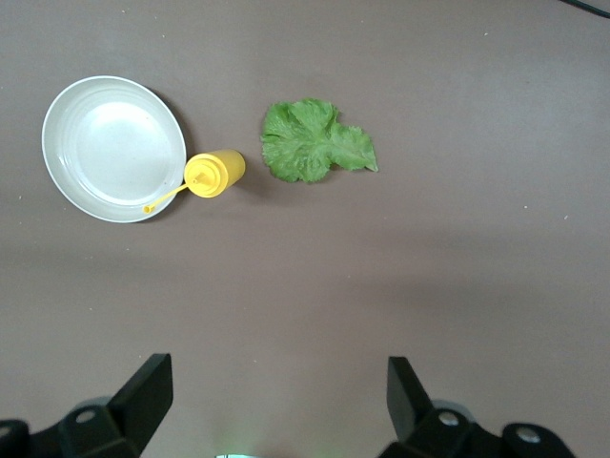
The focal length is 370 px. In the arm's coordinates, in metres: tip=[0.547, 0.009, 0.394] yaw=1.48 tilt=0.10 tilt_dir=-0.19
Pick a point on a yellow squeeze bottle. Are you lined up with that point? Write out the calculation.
Yellow squeeze bottle: pixel (214, 174)
Going straight down, the gripper lands at: (300, 213)
Error right in the image ≈ -0.087 m
Error up in the image ≈ 0.068 m
Image right, in the arm's axes = (cos(yaw), sin(yaw)) = (cos(1.48), sin(1.48)) = (0.091, 0.996)
Image up, in the arm's axes = (-sin(yaw), cos(yaw)) = (-0.996, 0.091)
Move = error right × image right + error up × image up = -0.087 × (0.091, 0.996) + 0.068 × (-0.996, 0.091) = (-0.076, -0.080) m
Goal = tip + move = (0.547, 0.009) + (-0.076, -0.080) = (0.471, -0.071) m
Length of the move = √((-0.076)² + (-0.080)²) = 0.110 m
Lined up (within 0.02 m)? 0.110 ≥ 0.02, so no
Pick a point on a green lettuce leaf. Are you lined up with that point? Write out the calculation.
Green lettuce leaf: pixel (315, 144)
Going straight down, the gripper lands at: (300, 213)
Error right in the image ≈ 0.022 m
Error up in the image ≈ 0.099 m
Image right, in the arm's axes = (cos(yaw), sin(yaw)) = (cos(1.48), sin(1.48)) = (0.091, 0.996)
Image up, in the arm's axes = (-sin(yaw), cos(yaw)) = (-0.996, 0.091)
Move = error right × image right + error up × image up = 0.022 × (0.091, 0.996) + 0.099 × (-0.996, 0.091) = (-0.097, 0.031) m
Goal = tip + move = (0.547, 0.009) + (-0.097, 0.031) = (0.450, 0.040) m
Length of the move = √((-0.097)² + 0.031²) = 0.102 m
Lined up (within 0.02 m)? 0.102 ≥ 0.02, so no
